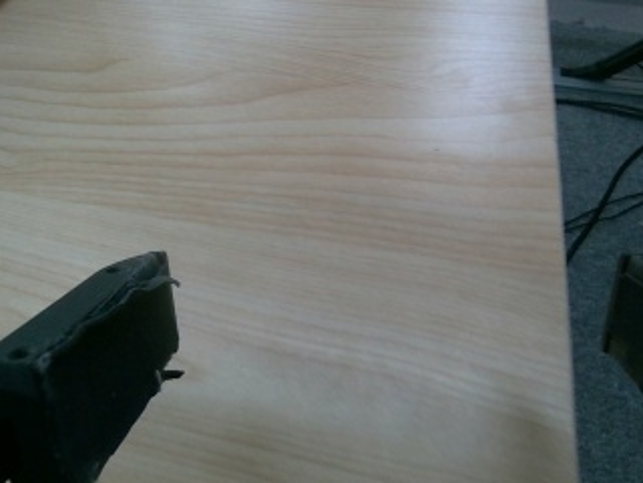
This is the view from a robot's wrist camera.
Estimate the extra distance from the camera to pixel (589, 168) compared with pixel (61, 67). (Unit: centimeters) -> Around 82.2 cm
Now find how far pixel (429, 218) is from pixel (589, 168). (Unit: centimeters) -> Around 110.5 cm
Looking at this photo, is pixel (155, 139) farther from the camera than pixel (252, 459)? Reply YES or NO. -> YES
I want to know how far pixel (457, 284) is from the camera. (Unit: centimeters) -> Around 13.3 cm
What distance separates pixel (483, 335) from the camera? (Unit: centimeters) -> Around 12.3 cm
What's the as-the-crow-flies distance from pixel (457, 284) to pixel (252, 459)? (Unit: centimeters) -> Around 7.6 cm
8 cm: is pixel (429, 218) farther than that from the camera? Reply YES or NO. -> YES
